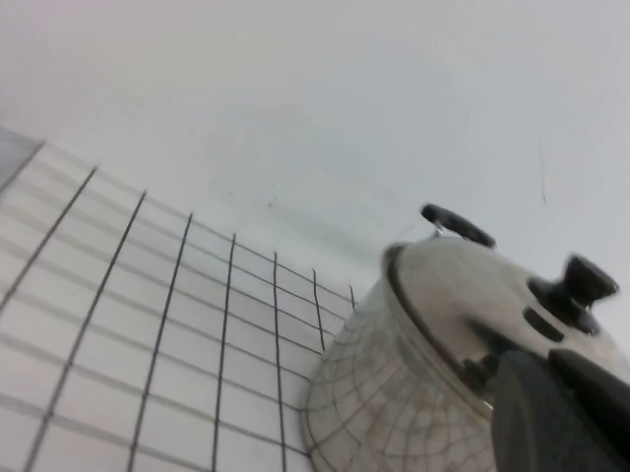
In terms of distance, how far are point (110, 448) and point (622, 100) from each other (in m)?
0.582

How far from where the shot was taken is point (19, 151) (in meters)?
0.517

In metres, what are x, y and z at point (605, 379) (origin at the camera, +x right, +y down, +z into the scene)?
(0.048, 0.022, 0.097)

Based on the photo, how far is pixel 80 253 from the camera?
0.443 m

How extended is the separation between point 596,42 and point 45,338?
0.549 meters

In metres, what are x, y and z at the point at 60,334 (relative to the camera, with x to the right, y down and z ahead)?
(-0.154, 0.056, 0.368)

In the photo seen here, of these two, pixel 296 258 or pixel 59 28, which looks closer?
pixel 59 28

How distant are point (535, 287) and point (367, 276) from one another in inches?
11.78

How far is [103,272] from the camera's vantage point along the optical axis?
0.440 meters

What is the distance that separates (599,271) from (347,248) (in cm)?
31.7

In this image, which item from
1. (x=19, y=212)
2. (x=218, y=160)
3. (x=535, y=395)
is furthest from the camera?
(x=218, y=160)

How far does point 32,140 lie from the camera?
540 millimetres

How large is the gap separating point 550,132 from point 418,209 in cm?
15.6

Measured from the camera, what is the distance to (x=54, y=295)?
0.393 meters

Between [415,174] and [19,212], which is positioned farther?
[415,174]

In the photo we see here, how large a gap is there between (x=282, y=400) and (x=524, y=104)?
386 millimetres

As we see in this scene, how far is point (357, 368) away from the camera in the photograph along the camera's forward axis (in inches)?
15.35

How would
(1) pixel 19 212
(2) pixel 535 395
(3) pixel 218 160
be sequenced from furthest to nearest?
(3) pixel 218 160 > (1) pixel 19 212 > (2) pixel 535 395

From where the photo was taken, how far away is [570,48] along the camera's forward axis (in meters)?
0.579

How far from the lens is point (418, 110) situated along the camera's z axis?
0.589 meters

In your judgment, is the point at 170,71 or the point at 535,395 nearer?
the point at 535,395

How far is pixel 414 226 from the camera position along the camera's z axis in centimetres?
66.5

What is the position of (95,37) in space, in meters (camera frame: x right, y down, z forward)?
(-0.182, -0.175, 0.508)
